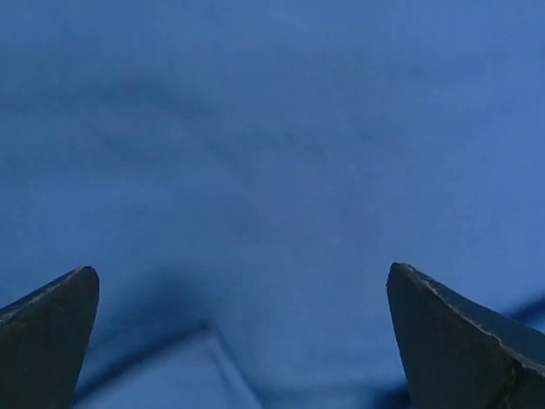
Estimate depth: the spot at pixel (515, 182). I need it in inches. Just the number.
11.6

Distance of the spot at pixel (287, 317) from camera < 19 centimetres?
nope

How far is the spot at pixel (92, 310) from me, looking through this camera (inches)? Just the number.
5.6

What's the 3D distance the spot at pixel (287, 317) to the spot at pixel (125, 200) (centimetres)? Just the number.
11.0

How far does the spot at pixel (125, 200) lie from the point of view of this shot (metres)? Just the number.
0.240

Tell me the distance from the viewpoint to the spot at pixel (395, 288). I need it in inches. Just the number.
5.5

